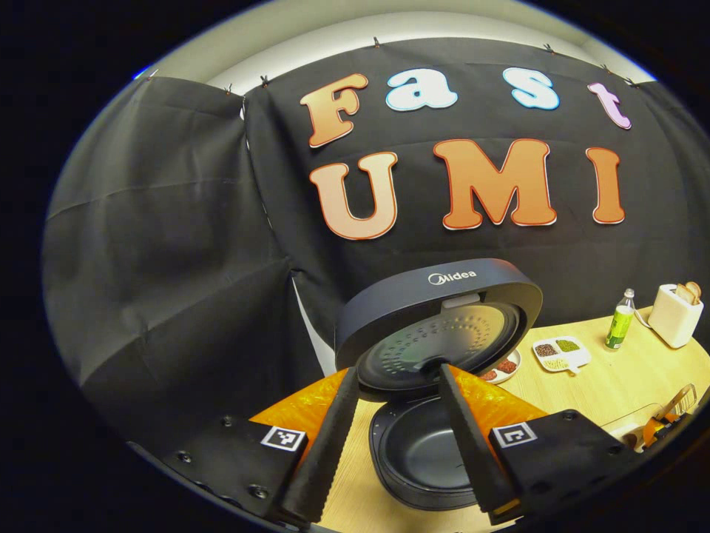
So which is further, the surface at (442, 287) or the surface at (213, 200)?
the surface at (213, 200)
So which is further, the surface at (325, 309) or the surface at (412, 183)?
the surface at (325, 309)
So which is further, the surface at (492, 184) or the surface at (318, 246)?
the surface at (318, 246)
depth from camera for the surface at (565, 236)
Say it as you would aloud.
forty-nine centimetres
Any idea how far the surface at (213, 200) is from the surface at (318, 246)? Say it as you would aloud.
forty-eight centimetres
